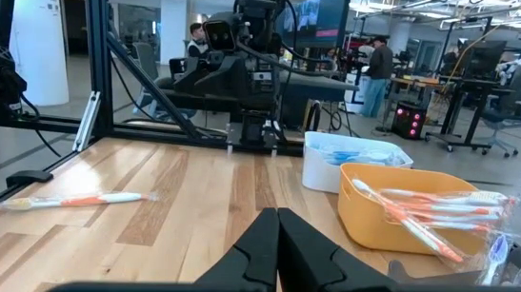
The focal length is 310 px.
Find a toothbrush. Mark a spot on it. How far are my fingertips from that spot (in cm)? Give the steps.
Where the fingertips would meet: pixel (278, 220), depth ≈ 10.9 cm
Toothbrush: pixel (411, 224), depth ≈ 38.5 cm
Forward = object depth - fingertip depth = 38.5 - 10.9 = 27.6 cm
Right of the fingertips ≈ 19.4 cm
Down from the fingertips ≈ 5.3 cm
Total distance = sqrt(forward^2 + right^2 + down^2) = sqrt(27.6^2 + 19.4^2 + 5.3^2) = 34.1 cm
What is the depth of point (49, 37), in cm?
339.7
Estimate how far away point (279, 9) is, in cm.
49.8
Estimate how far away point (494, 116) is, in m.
3.935
